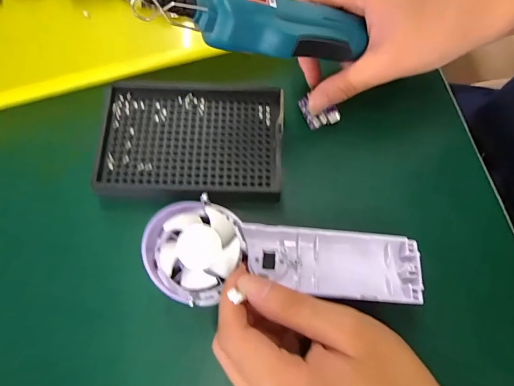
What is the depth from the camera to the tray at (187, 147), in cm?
26.7
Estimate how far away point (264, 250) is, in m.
0.213
